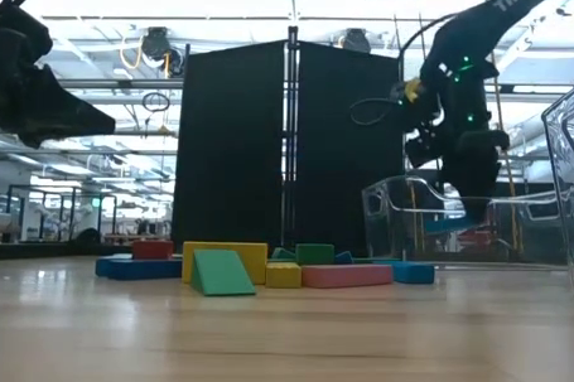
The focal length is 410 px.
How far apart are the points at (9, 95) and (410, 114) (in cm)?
47.9
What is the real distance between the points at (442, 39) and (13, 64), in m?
0.489
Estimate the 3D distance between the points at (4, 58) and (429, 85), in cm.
50.0
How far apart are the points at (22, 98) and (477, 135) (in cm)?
46.4
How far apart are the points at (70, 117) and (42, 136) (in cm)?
5.4
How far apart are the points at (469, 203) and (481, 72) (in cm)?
18.1
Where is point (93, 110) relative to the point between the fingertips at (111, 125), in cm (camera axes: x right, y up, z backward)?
-0.8, 1.2, 2.0
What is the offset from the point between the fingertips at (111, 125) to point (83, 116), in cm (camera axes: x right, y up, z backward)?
-1.5, 0.4, 2.7
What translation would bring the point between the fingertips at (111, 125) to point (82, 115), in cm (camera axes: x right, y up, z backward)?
-1.6, 0.5, 2.7
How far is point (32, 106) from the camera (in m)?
0.378
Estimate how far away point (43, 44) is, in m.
0.437
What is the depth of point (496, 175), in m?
0.518
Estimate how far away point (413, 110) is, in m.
0.594
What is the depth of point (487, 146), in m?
0.467
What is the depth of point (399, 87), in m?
0.628
